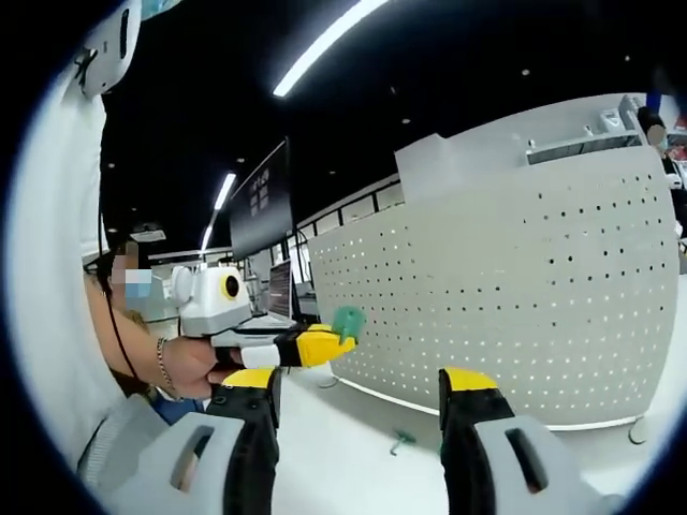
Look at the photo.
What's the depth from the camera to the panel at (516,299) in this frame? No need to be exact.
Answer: Approximately 9 in.
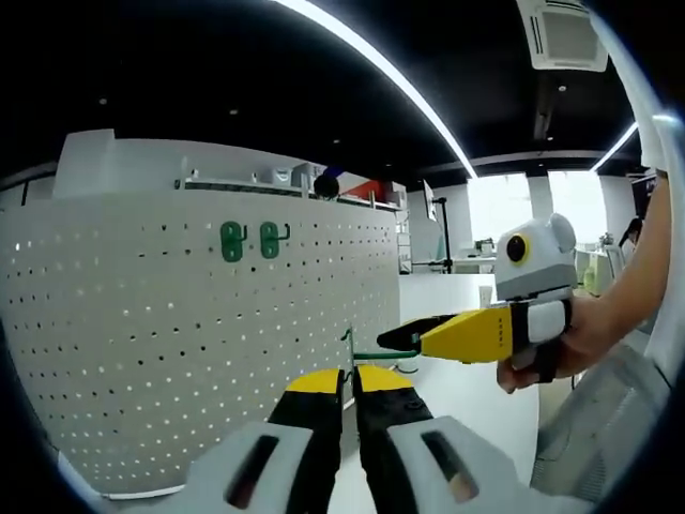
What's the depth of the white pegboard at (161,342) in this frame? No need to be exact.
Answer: Approximately 6 in.
